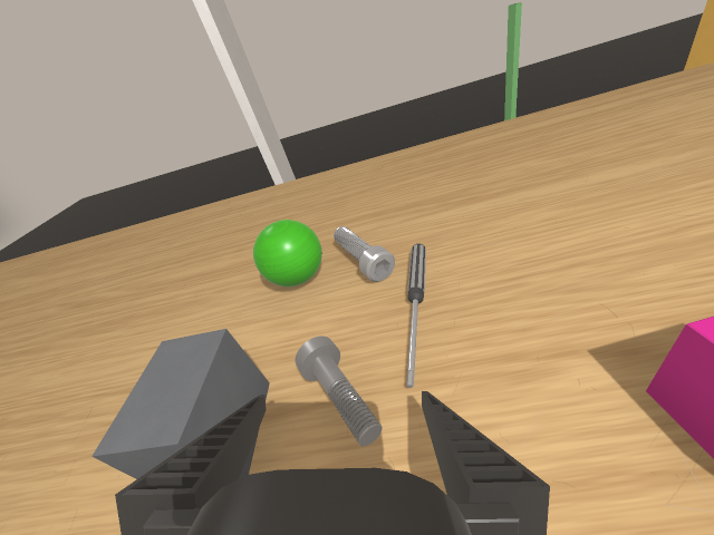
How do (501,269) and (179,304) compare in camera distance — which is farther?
(179,304)

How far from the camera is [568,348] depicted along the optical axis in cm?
19.1

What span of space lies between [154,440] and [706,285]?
1.102 ft

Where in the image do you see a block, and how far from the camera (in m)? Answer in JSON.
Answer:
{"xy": [181, 400], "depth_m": 0.156}

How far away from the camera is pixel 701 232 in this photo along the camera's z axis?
234mm

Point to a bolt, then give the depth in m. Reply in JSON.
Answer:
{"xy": [337, 387], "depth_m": 0.187}

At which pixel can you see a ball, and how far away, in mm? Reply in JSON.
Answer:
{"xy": [287, 253], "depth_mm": 271}

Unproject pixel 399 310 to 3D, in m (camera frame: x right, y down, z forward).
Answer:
(0.036, 0.036, 0.252)

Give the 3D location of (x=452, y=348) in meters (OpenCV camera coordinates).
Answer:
(0.067, 0.056, 0.212)

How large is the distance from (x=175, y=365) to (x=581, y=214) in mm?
352

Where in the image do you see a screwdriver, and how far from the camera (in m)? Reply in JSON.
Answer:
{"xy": [416, 299], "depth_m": 0.244}

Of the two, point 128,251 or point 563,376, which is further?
point 128,251

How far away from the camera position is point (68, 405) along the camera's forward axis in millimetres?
266

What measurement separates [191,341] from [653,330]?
28.5 cm

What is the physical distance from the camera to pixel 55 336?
36.1 cm

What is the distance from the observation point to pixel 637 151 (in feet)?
1.135

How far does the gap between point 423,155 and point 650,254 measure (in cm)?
34.3

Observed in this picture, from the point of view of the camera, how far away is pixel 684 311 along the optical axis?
0.624 feet

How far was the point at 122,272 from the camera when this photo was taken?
0.452m

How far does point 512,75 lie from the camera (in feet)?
6.375

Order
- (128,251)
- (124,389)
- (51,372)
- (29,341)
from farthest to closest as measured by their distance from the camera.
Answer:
(128,251) > (29,341) > (51,372) > (124,389)
